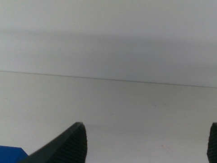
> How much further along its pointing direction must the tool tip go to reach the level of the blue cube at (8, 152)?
Something like 193 millimeters.
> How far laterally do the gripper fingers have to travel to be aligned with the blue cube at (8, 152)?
Roughly 232 millimeters to the left.
